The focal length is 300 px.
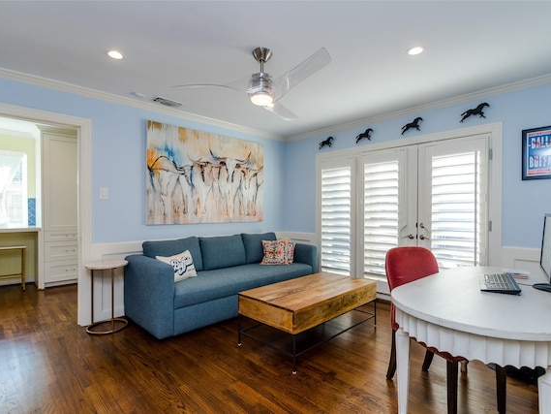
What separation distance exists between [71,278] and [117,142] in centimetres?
278

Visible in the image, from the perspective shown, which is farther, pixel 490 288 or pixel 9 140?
pixel 9 140

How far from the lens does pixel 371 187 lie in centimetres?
406

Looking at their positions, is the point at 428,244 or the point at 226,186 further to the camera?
the point at 226,186

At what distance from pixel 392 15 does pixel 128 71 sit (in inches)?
88.0

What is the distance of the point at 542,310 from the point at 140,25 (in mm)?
2777

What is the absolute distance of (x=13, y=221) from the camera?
4.94m

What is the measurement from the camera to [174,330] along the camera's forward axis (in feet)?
9.12

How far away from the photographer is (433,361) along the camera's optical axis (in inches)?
95.2

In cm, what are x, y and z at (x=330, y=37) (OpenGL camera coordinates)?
(40, 124, -216)

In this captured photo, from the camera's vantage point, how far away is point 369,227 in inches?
160

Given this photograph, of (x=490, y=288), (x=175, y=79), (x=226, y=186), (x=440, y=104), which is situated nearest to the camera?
(x=490, y=288)

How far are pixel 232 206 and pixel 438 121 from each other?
2.91m

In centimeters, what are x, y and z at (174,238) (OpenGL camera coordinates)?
(-131, -40, -383)

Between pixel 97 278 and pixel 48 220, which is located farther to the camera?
pixel 48 220

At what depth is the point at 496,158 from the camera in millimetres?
3104

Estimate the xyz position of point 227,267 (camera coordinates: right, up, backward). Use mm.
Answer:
(-644, -796, -3921)

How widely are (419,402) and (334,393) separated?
53 cm

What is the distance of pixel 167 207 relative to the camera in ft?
12.1

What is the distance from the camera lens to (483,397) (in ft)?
6.37

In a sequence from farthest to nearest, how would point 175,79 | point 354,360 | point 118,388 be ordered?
point 175,79
point 354,360
point 118,388

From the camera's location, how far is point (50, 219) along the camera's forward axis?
456 centimetres

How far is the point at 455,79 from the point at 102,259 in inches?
161
